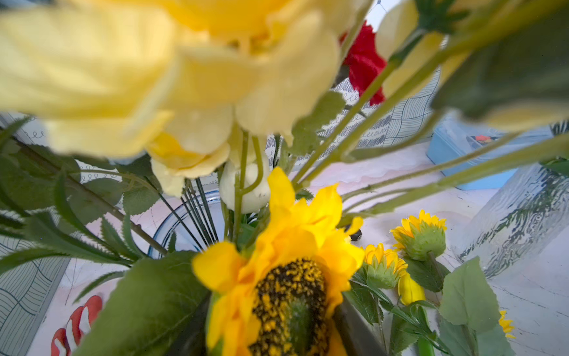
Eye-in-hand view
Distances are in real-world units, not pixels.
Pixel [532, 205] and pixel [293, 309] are 38.5 cm apart.
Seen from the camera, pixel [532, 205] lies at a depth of 29.5 cm.
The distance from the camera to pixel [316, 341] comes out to 7.3 cm.
